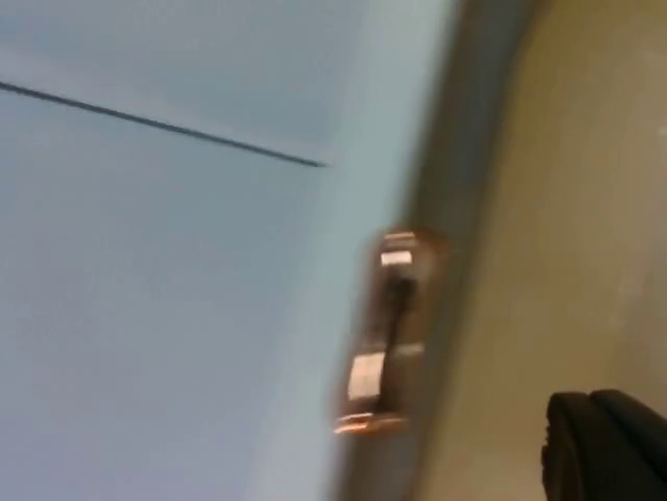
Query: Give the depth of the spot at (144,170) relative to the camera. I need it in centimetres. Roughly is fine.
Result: Around 35 cm.
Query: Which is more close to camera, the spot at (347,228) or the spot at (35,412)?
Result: The spot at (35,412).
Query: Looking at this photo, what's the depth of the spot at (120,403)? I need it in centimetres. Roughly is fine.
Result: Around 40 cm.
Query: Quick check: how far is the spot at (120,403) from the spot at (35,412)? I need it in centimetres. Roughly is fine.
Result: Around 5 cm.
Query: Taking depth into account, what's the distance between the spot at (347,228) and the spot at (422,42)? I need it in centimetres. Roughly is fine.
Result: Around 13 cm.
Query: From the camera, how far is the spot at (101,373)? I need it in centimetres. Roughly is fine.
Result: Around 39 cm.
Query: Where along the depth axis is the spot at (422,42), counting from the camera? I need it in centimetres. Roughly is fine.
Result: Around 41 cm.
